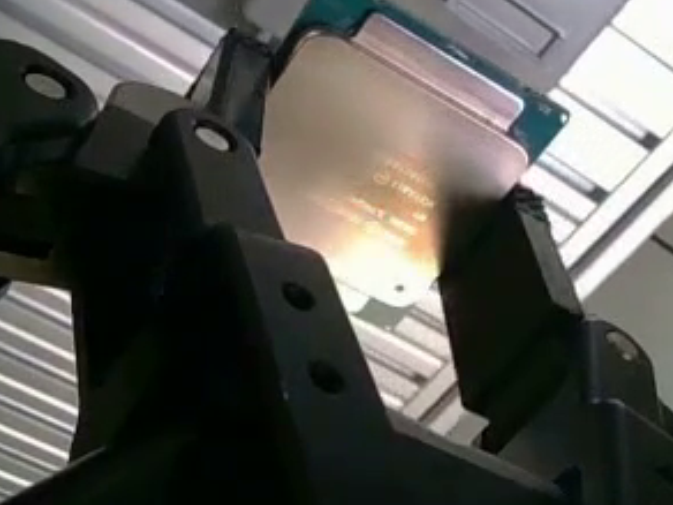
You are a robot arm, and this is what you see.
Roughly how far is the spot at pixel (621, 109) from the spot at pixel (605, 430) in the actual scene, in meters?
0.389m
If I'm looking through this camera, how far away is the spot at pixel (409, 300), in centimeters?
15.8cm
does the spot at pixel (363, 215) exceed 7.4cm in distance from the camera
yep
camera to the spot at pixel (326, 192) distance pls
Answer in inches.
5.7in
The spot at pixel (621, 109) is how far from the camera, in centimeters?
45.7cm
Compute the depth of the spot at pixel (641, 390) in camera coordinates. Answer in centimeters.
11.2cm
